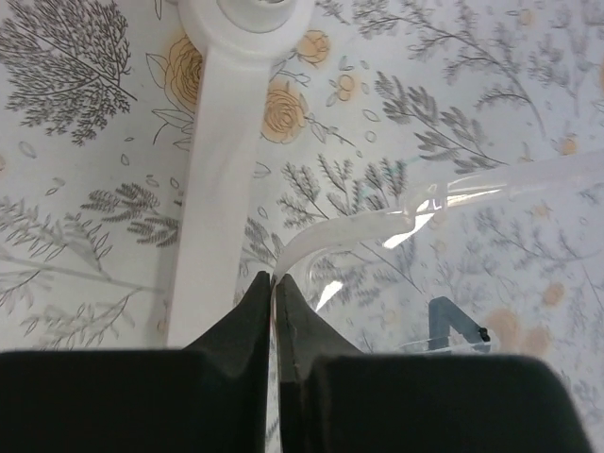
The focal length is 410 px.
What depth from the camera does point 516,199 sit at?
283 millimetres

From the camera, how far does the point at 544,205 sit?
0.965ft

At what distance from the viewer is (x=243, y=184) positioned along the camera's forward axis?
0.188 m

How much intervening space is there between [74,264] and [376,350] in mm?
181

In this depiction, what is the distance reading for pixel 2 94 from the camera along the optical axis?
0.531 ft

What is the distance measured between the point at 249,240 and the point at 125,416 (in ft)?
0.610

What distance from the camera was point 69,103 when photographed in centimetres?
17.2

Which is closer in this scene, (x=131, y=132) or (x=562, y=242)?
(x=131, y=132)

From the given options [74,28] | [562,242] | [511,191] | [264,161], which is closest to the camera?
[74,28]

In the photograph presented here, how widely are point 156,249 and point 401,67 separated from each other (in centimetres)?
16.6

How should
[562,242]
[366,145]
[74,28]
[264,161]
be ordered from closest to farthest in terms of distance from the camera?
[74,28]
[264,161]
[366,145]
[562,242]

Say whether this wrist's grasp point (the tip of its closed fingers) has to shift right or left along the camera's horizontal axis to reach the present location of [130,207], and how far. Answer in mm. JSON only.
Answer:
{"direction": "left", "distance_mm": 71}

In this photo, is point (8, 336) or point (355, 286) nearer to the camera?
point (8, 336)

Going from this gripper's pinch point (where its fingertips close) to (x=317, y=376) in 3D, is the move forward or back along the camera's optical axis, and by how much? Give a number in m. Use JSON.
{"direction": "back", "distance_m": 0.114}

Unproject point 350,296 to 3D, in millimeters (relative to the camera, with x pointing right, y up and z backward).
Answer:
(28, -42, -244)

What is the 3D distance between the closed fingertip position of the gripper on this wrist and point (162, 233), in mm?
77

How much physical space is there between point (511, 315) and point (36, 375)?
323 millimetres

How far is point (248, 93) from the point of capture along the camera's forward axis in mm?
181

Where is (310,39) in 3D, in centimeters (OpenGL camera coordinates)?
(0.4, 9.5, -20.9)

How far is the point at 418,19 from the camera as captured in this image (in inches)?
9.11

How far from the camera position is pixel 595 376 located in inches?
13.82

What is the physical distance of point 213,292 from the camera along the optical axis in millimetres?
191

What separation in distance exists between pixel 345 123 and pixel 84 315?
0.166m

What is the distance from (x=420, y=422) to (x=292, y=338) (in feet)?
0.188

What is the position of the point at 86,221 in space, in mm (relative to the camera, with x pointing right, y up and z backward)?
(-100, 2, -182)

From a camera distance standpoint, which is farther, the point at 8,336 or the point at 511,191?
the point at 511,191

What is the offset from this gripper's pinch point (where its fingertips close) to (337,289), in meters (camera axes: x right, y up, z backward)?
(0.030, -0.016, -0.090)
